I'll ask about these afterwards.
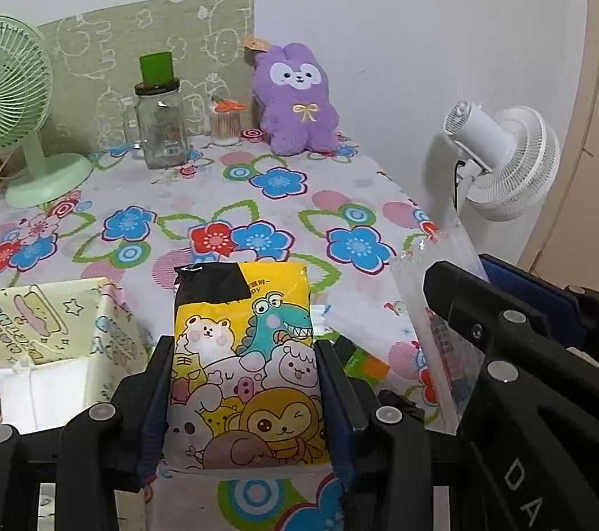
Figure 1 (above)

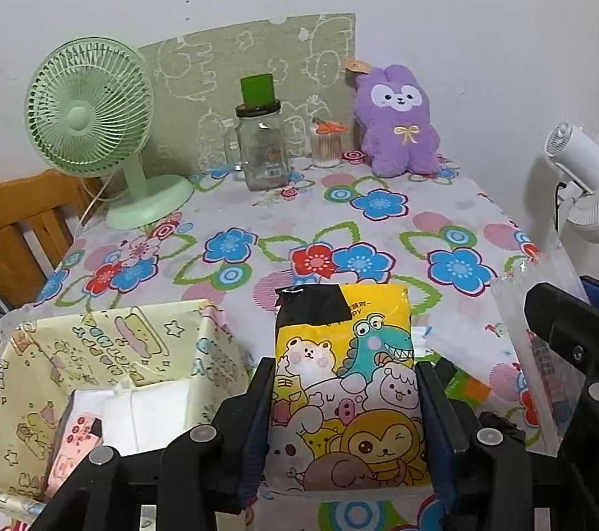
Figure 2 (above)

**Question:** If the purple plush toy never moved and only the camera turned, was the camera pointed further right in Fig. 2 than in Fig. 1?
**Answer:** no

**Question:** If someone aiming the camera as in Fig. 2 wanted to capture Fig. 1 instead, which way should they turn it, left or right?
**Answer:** right

